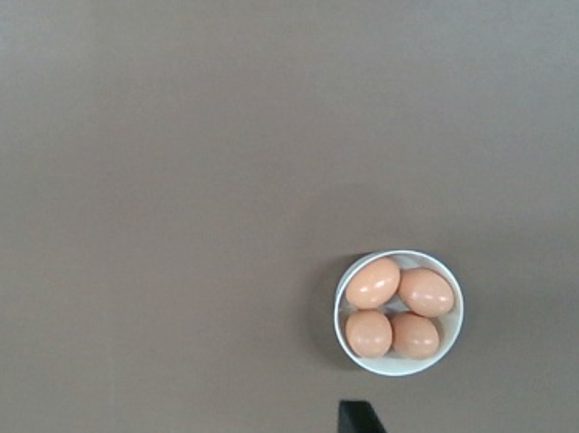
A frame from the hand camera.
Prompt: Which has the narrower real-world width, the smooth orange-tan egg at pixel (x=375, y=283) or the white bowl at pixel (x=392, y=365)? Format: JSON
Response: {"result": "smooth orange-tan egg"}

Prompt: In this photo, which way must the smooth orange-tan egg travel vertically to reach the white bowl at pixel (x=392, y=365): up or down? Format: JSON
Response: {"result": "down"}

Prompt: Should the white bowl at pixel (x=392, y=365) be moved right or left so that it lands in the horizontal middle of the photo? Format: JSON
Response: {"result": "left"}

